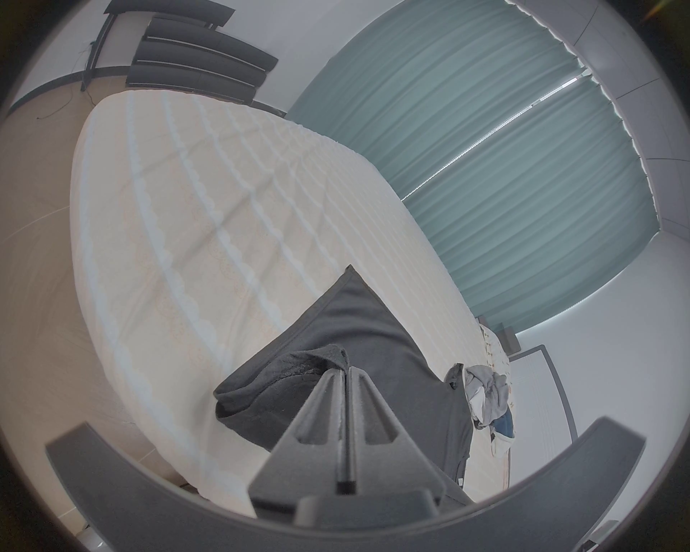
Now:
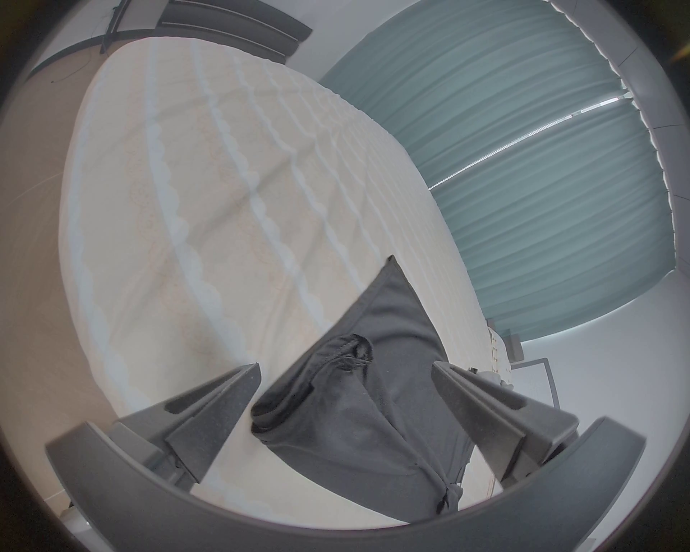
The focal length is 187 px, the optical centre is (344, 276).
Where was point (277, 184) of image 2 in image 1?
[239, 218]
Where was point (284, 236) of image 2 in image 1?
[245, 258]
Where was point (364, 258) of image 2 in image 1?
[321, 269]
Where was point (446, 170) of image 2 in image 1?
[416, 179]
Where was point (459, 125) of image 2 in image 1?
[423, 135]
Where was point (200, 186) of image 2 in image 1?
[179, 226]
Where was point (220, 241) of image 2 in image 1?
[196, 265]
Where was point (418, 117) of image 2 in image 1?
[384, 132]
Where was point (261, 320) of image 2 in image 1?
[228, 321]
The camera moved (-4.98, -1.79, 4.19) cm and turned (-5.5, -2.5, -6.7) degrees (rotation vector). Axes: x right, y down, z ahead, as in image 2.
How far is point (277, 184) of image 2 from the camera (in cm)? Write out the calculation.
Same point in image 1: (239, 218)
Lens distortion: too large to triangulate
Estimated depth ≈ 18.3 cm
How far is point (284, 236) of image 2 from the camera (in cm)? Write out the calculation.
Same point in image 1: (245, 258)
Lens distortion: too large to triangulate
Estimated depth ≈ 17.2 cm
